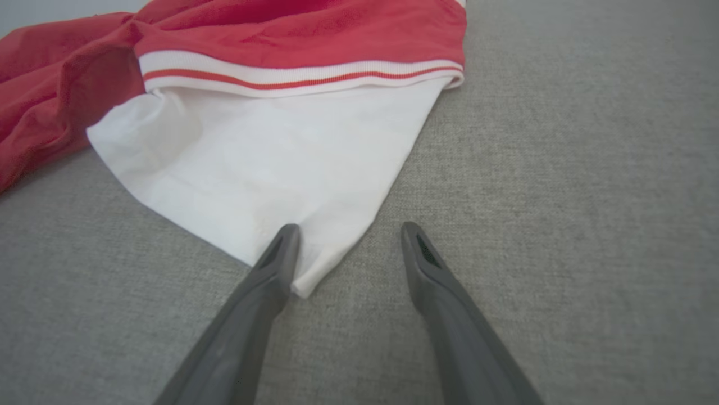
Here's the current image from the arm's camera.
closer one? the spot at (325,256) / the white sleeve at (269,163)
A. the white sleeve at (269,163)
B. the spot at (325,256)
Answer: B
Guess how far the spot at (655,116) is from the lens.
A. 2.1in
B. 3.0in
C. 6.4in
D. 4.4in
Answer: D
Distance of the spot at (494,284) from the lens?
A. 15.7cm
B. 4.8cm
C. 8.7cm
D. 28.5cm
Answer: C
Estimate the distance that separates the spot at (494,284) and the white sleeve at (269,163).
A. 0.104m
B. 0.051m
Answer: A
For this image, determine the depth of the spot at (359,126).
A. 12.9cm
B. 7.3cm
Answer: A
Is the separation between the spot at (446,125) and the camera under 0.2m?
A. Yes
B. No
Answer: A
